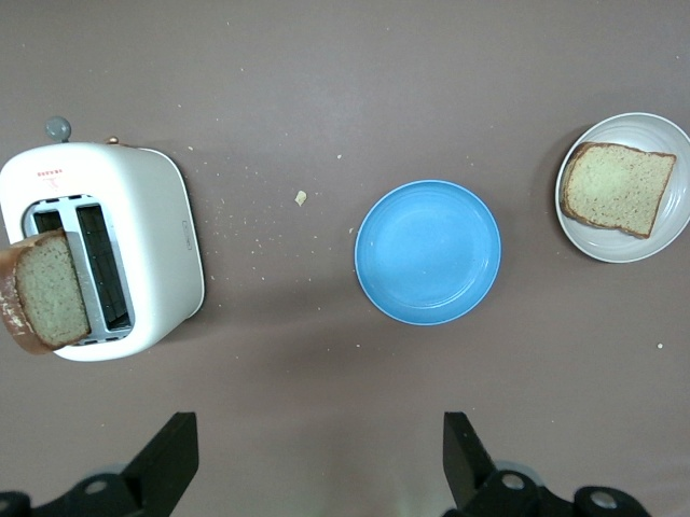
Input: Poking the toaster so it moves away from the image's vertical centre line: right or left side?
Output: Right
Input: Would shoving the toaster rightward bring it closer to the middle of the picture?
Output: Yes
